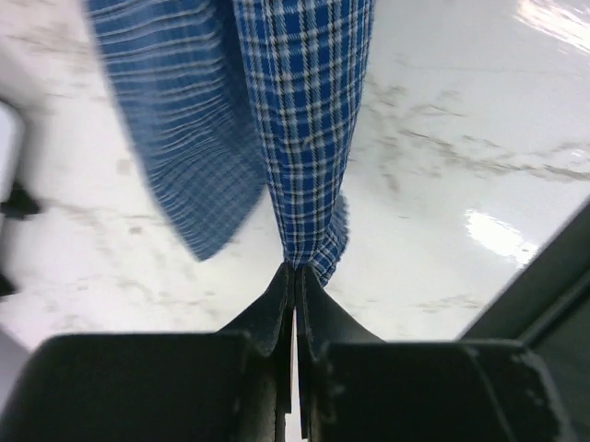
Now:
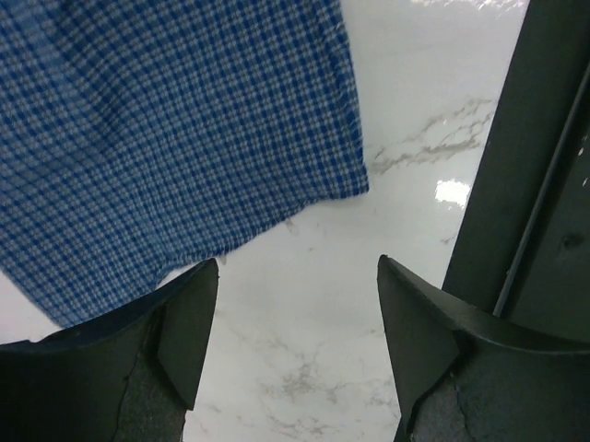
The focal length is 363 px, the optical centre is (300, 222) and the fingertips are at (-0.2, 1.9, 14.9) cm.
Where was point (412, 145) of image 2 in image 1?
[537, 159]
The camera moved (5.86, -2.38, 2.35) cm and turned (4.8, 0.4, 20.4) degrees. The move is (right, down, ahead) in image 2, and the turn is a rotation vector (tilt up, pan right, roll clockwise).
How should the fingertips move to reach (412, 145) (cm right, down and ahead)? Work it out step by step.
Same point in image 1: (537, 159)
Lens distortion: small
Without the rotation = (537, 159) rotated by (-4.8, -0.4, -20.4) degrees = (498, 114)
Parallax in x = 498 − 412 = 86 px
Pixels from centre = 498 − 300 = 198 px
Depth = (focal length × move right − pixels from centre × move ahead) ÷ parallax = (363 × 5.86 − 198 × 2.35) ÷ 86 = (2127.18 − 465.3) ÷ 86 = 1661.88 ÷ 86 = 19.3 cm
Right of the camera = (x − centre x) × depth ÷ focal length = (412 − 300) × 19.3 ÷ 363 = 6.0 cm
Down from the camera = (y − centre y) × depth ÷ focal length = (145 − 222) × 19.3 ÷ 363 = -4.1 cm
Offset = (right, down, depth) − fingertips = (6.0, -4.1, 19.3) − (-0.2, 1.9, 14.9) = (6.2, -6.0, 4.4) cm
Between the fingers? no
